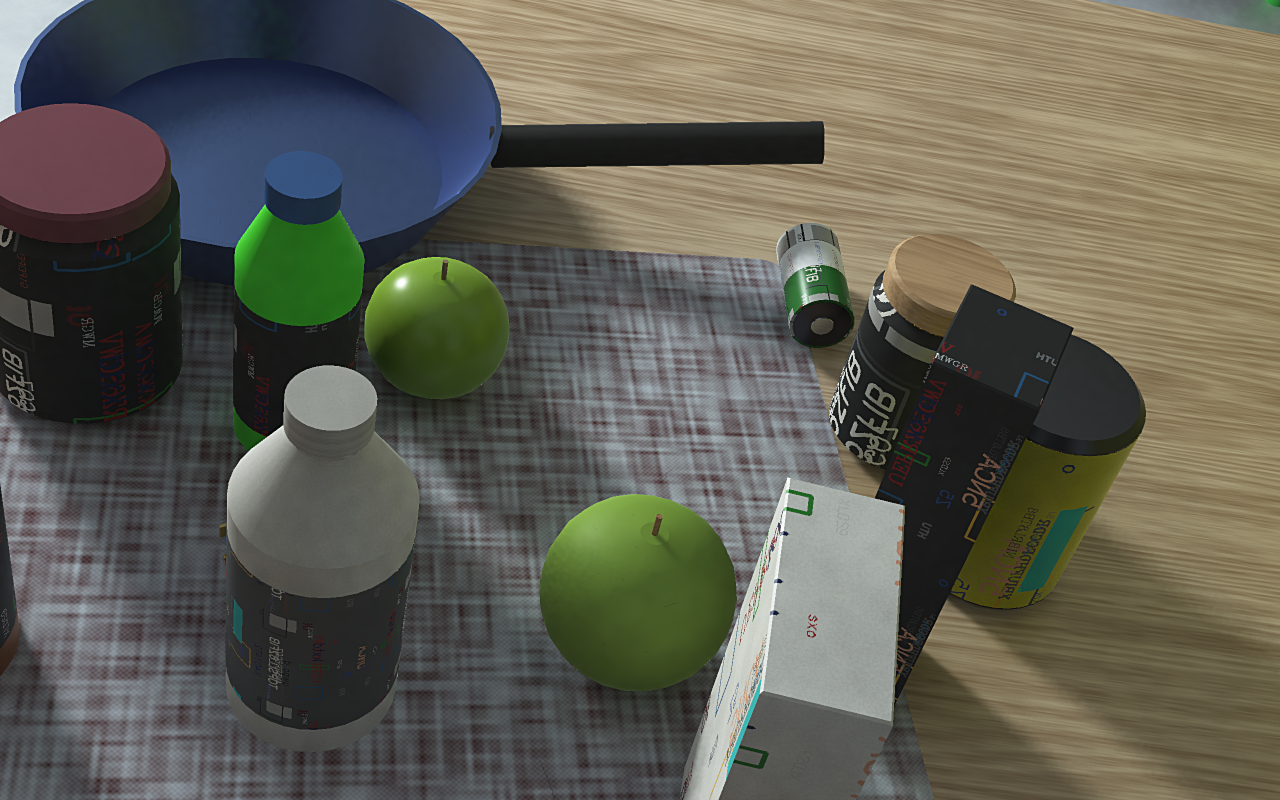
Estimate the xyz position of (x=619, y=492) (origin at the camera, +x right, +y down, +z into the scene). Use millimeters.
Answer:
(-9, 42, 756)

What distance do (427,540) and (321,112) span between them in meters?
0.302

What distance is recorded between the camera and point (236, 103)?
901 mm

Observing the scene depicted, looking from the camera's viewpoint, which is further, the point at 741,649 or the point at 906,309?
the point at 906,309

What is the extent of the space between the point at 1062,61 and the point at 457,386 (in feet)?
1.787

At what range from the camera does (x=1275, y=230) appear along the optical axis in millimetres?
1001

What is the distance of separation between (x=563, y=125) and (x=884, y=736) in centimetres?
46.3

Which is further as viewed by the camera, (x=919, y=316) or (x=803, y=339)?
(x=803, y=339)

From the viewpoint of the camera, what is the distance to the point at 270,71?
92.7 centimetres

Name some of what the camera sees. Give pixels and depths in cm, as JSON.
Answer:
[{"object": "jar", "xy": [87, 264], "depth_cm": 65.9}, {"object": "box", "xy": [963, 448], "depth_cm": 58.1}]

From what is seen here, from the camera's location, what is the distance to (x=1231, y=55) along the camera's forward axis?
1143 millimetres

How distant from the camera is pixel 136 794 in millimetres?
608

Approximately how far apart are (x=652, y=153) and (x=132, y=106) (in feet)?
0.913

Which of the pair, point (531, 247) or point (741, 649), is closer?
point (741, 649)

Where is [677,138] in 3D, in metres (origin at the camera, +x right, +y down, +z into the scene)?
(0.019, -0.134, 0.855)

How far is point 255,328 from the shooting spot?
0.681 m

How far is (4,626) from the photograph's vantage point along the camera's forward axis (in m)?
0.621

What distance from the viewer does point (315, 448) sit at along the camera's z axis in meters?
0.542
